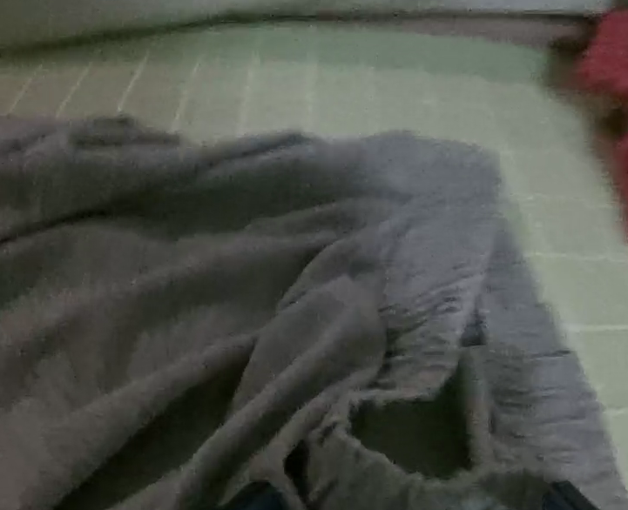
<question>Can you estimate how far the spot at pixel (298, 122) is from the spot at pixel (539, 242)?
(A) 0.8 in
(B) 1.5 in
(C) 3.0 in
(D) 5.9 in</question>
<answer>(D)</answer>
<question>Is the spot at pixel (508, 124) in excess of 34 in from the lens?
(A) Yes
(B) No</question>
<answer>(B)</answer>
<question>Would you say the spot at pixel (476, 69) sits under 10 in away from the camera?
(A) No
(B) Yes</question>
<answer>(A)</answer>
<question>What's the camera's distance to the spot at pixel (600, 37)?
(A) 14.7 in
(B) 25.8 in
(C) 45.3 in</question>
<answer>(A)</answer>
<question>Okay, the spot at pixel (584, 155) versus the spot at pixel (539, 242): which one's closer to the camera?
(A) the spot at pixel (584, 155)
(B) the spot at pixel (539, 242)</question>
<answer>(B)</answer>
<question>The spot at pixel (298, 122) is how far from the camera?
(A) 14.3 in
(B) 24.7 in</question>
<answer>(A)</answer>
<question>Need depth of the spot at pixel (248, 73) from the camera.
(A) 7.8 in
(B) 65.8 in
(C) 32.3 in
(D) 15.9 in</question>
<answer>(D)</answer>
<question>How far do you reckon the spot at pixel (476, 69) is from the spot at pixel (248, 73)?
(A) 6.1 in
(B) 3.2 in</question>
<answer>(A)</answer>
